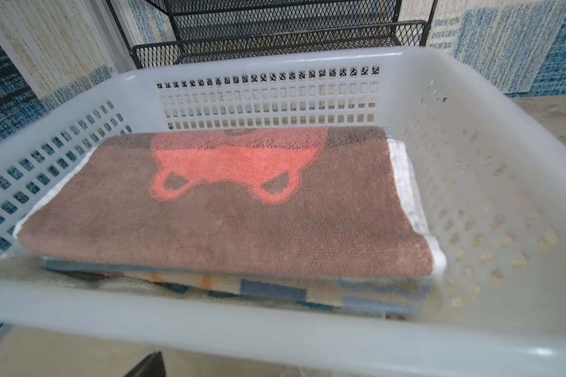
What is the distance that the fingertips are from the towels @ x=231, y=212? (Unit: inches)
3.4 inches
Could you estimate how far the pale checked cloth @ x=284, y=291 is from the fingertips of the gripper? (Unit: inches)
1.7 inches
